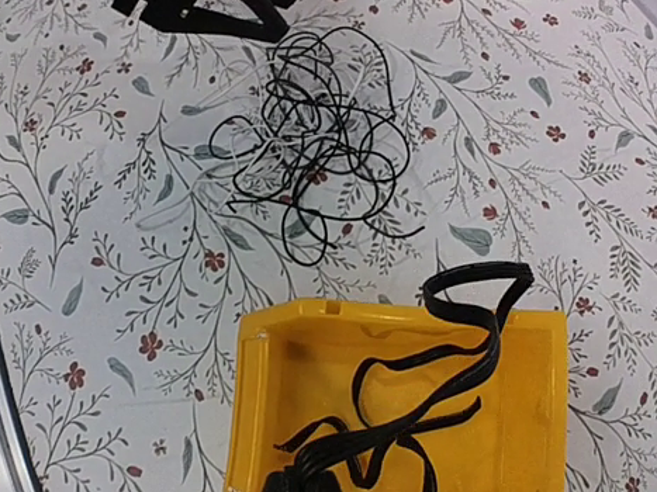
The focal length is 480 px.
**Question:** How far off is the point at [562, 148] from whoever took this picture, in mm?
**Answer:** 354

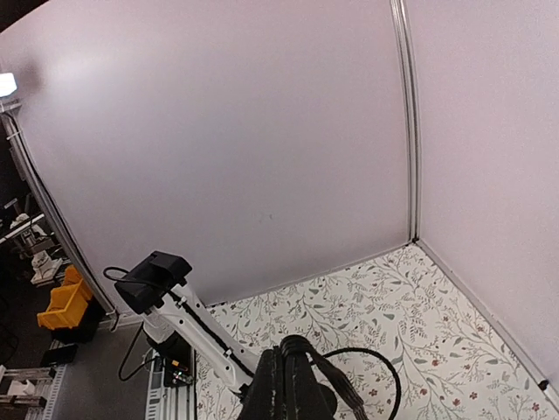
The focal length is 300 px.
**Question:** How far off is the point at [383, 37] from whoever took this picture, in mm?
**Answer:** 641

